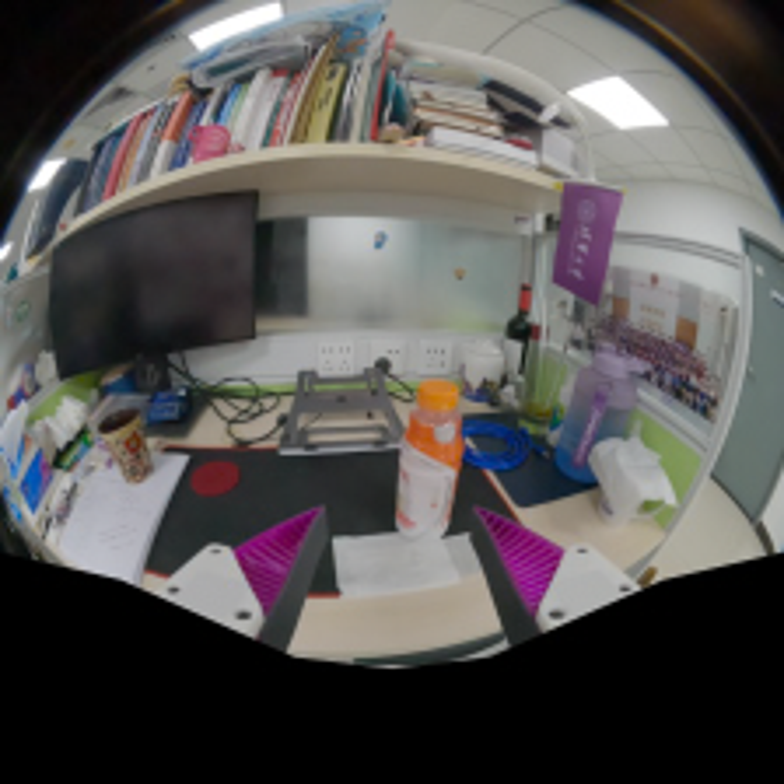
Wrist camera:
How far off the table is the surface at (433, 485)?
about 4.1 inches
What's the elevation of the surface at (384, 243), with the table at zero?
about 13.7 inches
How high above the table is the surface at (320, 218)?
about 15.9 inches
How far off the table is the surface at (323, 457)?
about 0.0 inches
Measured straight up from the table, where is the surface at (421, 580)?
about 0.0 inches
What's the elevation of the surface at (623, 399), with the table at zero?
about 6.5 inches
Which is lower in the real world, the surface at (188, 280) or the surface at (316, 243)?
the surface at (188, 280)
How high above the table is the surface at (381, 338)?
about 5.3 inches
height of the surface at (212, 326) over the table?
about 7.5 inches
